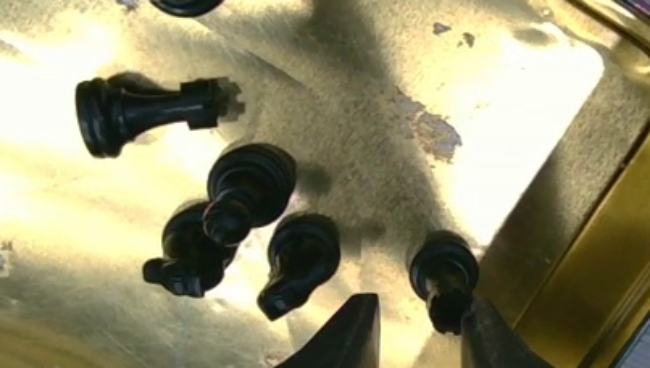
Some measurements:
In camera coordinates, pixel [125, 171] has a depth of 176 mm.
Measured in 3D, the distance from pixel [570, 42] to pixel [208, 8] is 82 mm.
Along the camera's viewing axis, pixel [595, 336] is 138 mm out.
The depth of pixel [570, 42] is 160 mm.
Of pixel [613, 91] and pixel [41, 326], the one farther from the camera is pixel [41, 326].
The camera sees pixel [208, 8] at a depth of 160 mm.
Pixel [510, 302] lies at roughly 178 mm from the camera.
